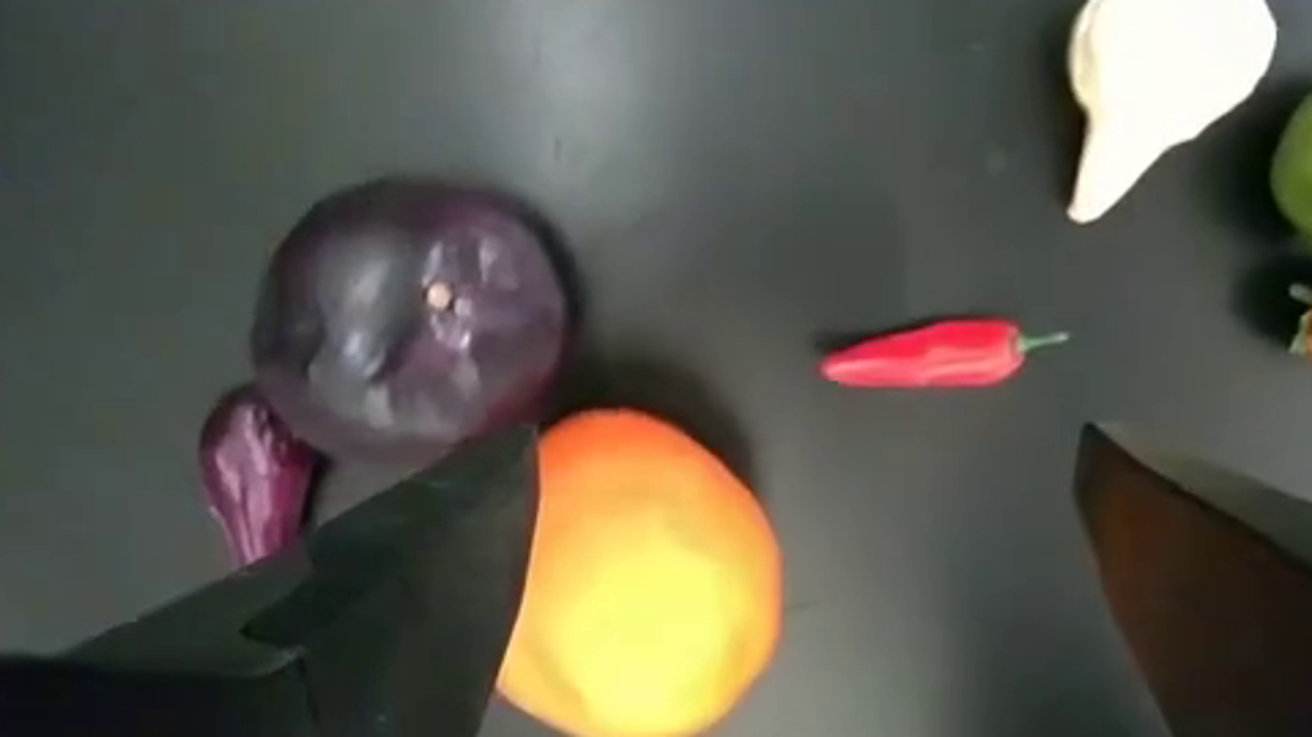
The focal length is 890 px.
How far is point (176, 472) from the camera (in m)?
0.24
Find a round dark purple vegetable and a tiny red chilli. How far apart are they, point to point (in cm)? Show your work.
Round dark purple vegetable: pixel (412, 327), depth ≈ 18.7 cm
Tiny red chilli: pixel (938, 352), depth ≈ 22.9 cm
Difference in the image plane ≈ 12.0 cm
Depth difference = 22.9 − 18.7 = 4.2 cm
Total distance = √(difference in the image plane² + depth difference²) = √(12.0² + 4.2²) = 12.7 cm
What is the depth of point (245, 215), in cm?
23.2
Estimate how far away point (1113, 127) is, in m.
0.21
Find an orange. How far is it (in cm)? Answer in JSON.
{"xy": [639, 579], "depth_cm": 18.2}
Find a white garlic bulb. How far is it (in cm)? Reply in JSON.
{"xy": [1157, 67], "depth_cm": 20.3}
